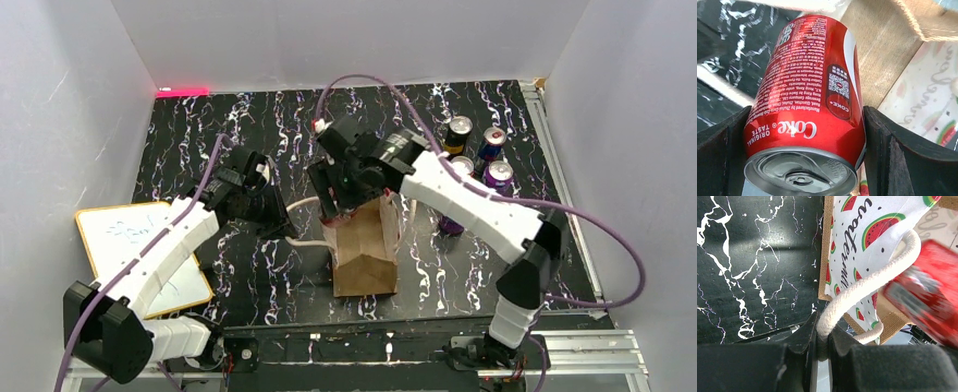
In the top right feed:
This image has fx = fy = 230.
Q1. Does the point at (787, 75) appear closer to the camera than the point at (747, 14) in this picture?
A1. yep

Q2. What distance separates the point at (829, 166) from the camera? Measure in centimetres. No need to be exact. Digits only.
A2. 11

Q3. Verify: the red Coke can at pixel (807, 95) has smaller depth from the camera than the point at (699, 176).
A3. nope

